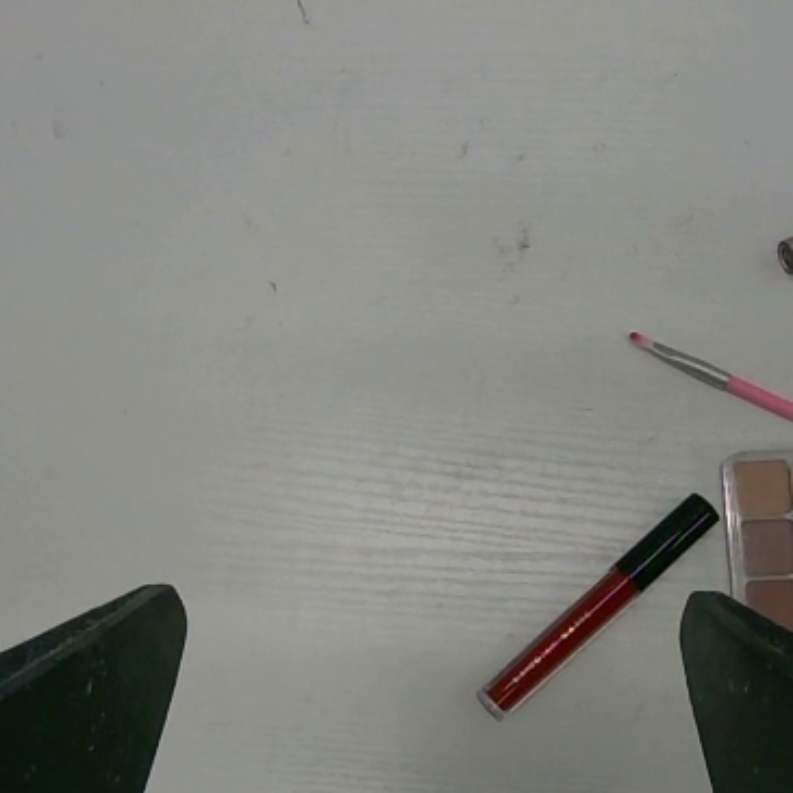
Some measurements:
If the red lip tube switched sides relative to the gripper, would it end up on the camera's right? no
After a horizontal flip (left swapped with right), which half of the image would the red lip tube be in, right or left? left
